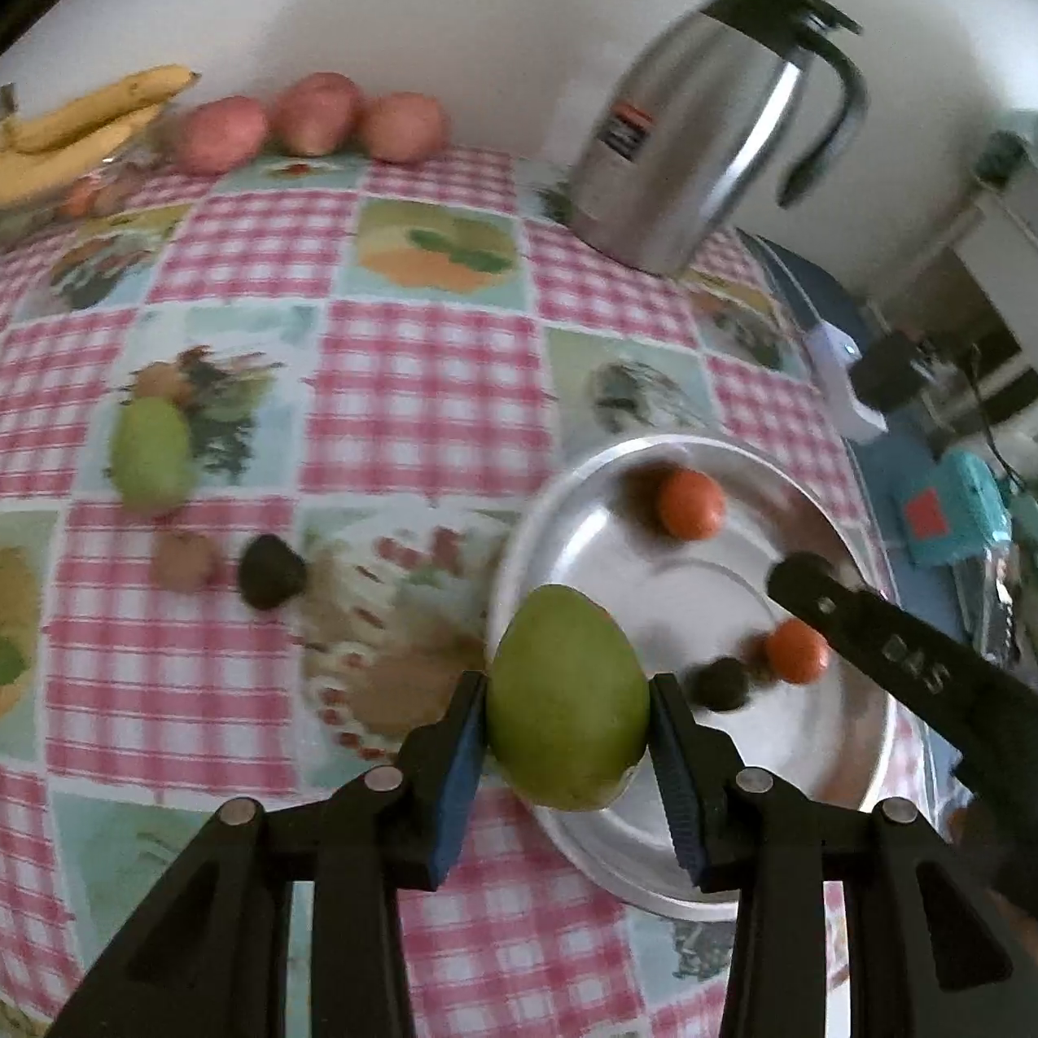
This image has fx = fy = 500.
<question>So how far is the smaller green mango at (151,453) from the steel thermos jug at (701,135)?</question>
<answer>roughly 359mm</answer>
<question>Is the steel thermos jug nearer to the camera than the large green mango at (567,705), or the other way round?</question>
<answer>the large green mango</answer>
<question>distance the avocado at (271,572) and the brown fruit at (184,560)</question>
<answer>roughly 37mm</answer>
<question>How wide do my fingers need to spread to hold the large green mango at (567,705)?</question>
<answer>roughly 35mm</answer>
